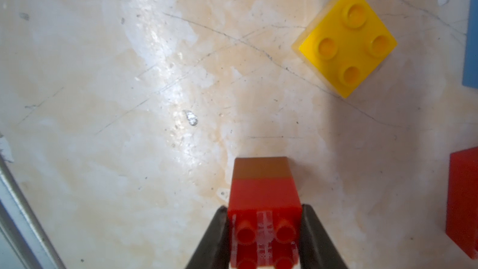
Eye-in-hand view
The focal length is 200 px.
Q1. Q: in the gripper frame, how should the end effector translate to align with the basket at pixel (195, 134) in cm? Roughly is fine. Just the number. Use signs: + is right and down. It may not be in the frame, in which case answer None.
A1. None

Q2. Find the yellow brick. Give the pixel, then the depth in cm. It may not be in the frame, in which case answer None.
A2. (349, 41), 9 cm

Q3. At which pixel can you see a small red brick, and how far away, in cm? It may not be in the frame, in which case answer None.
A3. (264, 193), 9 cm

